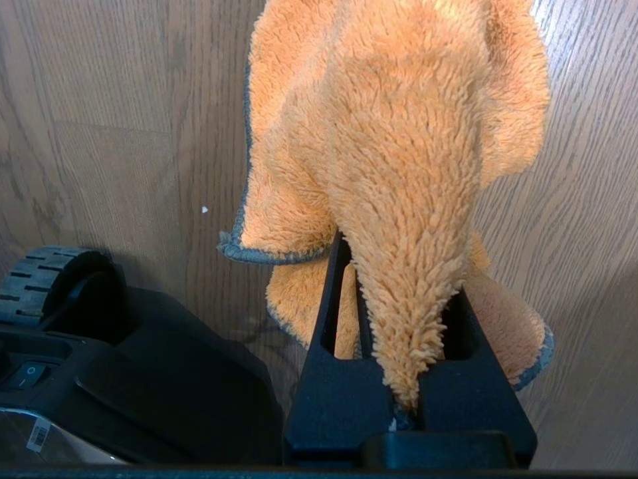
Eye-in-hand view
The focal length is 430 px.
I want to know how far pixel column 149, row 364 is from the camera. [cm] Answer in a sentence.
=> The distance between the lens and pixel column 149, row 364 is 43.9 cm.
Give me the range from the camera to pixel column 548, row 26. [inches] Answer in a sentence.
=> The depth of pixel column 548, row 26 is 14.6 in.
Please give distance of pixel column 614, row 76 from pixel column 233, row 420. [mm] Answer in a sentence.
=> Pixel column 233, row 420 lies at a distance from pixel column 614, row 76 of about 513 mm.
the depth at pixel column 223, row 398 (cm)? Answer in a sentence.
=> Pixel column 223, row 398 has a depth from the camera of 47.5 cm.
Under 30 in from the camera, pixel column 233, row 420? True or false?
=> true
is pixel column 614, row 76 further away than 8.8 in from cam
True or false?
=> true
